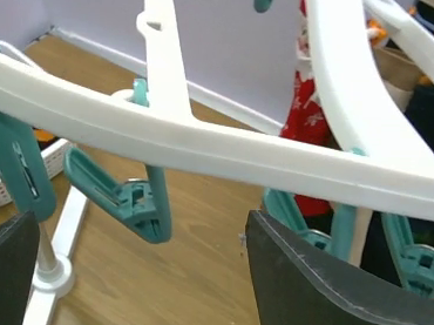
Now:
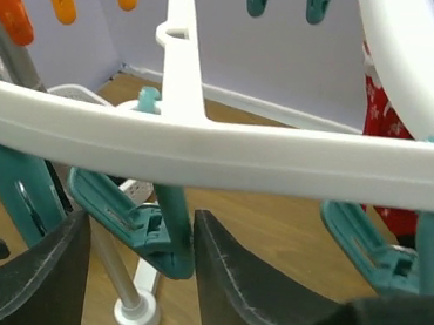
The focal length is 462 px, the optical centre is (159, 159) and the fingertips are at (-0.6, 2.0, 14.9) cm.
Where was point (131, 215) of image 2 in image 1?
[116, 191]
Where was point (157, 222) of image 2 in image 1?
[139, 195]
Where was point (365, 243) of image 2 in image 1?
[292, 226]
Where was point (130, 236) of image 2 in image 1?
[118, 209]
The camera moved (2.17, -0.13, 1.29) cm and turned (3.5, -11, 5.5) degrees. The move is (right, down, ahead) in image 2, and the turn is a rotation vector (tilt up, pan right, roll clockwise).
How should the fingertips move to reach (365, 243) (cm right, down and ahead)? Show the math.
In image 1: (292, 226)
Lens distortion: small
Corrected for the turn = (292, 226) rotated by (-3.5, 11, -5.5) degrees = (405, 243)
Parallax in x = 405 - 365 = 40 px
Pixels from centre = 405 - 159 = 246 px
Depth = (focal length × move right - pixels from centre × move ahead) / parallax = (462 × 2.17 - 246 × 1.29) / 40 = (1002.54 - 317.34) / 40 = 685.2 / 40 = 17.1 cm
Right of the camera = (x - centre x) × depth / focal length = (365 - 159) × 17.1 / 462 = 7.6 cm
Down from the camera = (y - centre y) × depth / focal length = (243 - 159) × 17.1 / 462 = 3.1 cm
From the fingertips = (right, down, depth) - fingertips = (7.6, 3.1, 17.1) - (-0.6, 2.0, 14.9) = (8.2, 1.1, 2.2) cm
Would the fingertips close on that exact spot? no
